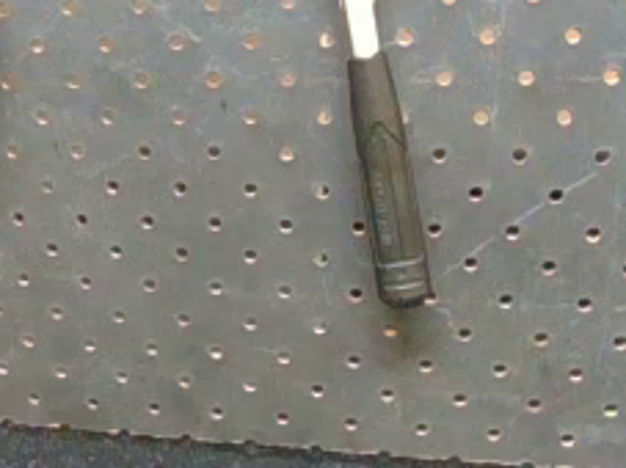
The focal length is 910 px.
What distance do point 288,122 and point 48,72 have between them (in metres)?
0.090

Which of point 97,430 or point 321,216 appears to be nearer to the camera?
point 321,216

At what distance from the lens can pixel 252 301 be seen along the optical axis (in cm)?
34.1

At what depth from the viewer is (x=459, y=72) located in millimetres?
314

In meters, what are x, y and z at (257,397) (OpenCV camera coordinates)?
(-0.022, 0.064, 0.352)

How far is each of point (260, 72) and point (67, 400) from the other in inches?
6.09

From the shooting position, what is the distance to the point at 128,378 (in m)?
0.355

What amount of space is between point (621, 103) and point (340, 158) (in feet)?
0.294

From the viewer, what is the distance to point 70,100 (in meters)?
0.328

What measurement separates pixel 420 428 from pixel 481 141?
0.109 m

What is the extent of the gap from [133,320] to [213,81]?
0.098 meters

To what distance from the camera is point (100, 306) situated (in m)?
0.348

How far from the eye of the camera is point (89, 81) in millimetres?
325

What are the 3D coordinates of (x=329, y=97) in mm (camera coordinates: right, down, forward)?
(4, -46, 320)

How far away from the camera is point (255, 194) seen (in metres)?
0.331

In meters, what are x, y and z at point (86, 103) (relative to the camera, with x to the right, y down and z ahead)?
(-0.083, -0.048, 0.327)

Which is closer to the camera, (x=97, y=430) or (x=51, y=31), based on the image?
(x=51, y=31)

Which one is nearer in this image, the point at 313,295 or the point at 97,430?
the point at 313,295

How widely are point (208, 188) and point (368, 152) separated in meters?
0.059

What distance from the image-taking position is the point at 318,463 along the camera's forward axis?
35.1cm

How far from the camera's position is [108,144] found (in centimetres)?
33.1
